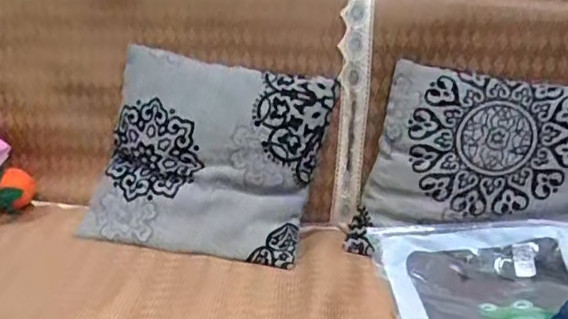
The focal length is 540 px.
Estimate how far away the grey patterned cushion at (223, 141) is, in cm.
90.9
